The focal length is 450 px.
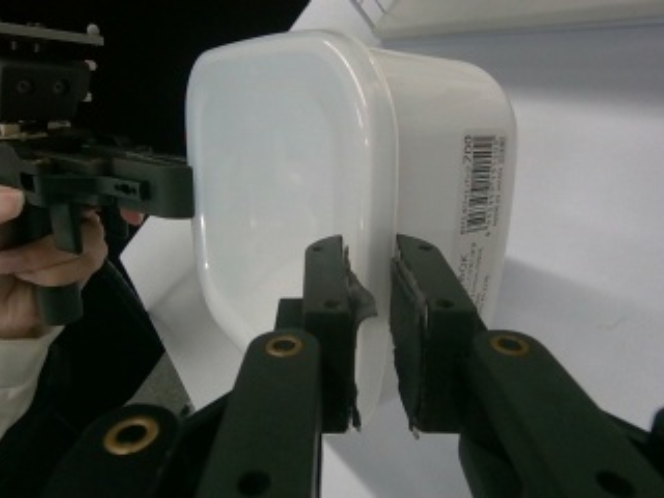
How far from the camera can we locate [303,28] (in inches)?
19.82

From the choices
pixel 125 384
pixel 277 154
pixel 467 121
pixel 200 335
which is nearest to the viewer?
pixel 467 121

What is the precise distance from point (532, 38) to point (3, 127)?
0.941 ft

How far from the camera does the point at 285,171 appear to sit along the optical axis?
0.492 feet

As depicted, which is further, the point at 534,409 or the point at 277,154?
the point at 277,154

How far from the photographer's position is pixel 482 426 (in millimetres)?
70

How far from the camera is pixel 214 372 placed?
0.302 metres

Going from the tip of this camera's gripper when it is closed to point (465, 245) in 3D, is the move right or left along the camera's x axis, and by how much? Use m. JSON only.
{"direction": "right", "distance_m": 0.034}

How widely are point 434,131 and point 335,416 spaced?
77 mm

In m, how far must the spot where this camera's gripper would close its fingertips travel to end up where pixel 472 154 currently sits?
0.050

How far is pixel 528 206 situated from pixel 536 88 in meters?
0.077

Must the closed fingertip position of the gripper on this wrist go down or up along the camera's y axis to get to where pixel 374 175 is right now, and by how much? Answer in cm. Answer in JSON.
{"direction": "up", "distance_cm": 2.2}

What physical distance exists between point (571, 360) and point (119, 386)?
1.419 m

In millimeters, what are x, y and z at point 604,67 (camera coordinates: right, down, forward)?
(135, -90, 222)

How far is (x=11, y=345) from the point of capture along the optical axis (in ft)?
0.890

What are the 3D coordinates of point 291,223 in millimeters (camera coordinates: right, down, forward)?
(-14, -9, 157)

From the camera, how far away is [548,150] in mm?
220

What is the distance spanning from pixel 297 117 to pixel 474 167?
5.3cm

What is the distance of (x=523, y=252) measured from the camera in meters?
0.203

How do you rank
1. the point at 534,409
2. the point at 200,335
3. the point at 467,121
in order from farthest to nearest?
the point at 200,335
the point at 467,121
the point at 534,409

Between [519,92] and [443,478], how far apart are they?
0.201m

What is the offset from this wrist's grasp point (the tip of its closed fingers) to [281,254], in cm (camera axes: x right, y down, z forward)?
(-2.7, -0.5, 5.5)

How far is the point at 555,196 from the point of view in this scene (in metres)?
0.206

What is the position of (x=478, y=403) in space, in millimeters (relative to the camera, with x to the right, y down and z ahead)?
(23, 24, 71)

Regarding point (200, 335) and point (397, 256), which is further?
point (200, 335)

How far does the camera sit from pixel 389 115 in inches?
3.82
